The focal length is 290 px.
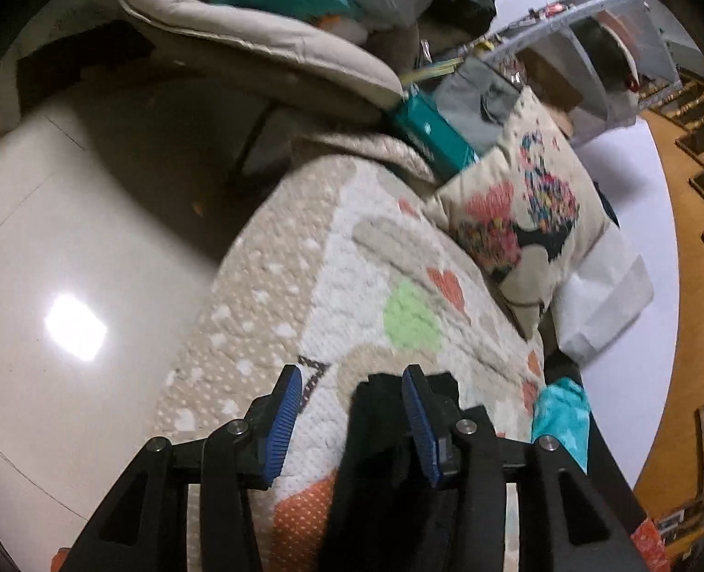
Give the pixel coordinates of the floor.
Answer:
[91,245]

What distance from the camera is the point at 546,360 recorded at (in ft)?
2.095

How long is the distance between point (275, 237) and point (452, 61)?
744mm

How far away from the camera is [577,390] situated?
1.522ft

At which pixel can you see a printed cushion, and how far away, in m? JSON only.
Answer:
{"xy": [526, 212], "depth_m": 0.396}

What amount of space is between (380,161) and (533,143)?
285mm

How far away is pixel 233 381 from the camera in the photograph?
0.572ft

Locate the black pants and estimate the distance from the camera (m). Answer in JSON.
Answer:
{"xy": [378, 471], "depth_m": 0.133}

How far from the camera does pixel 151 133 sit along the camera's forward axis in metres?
0.523

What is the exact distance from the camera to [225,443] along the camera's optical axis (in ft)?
0.224

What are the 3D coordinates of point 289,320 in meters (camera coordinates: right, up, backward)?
(-0.047, -0.026, -0.211)

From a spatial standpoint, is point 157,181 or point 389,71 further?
point 157,181

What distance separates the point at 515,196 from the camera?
38.8cm

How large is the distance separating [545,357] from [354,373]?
69.9 centimetres

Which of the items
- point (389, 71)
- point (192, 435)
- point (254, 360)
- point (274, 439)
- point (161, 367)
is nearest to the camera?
point (274, 439)

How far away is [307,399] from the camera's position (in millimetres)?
183

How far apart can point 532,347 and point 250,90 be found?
742 mm

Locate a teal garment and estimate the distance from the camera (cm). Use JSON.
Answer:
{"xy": [563, 416], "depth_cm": 39.9}

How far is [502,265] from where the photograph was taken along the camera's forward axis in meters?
0.437

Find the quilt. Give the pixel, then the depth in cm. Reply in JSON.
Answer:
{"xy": [355, 282], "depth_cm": 25.9}

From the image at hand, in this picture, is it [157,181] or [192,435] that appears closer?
[192,435]

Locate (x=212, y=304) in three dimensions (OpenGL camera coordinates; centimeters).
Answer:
(-11.8, -1.5, -21.8)
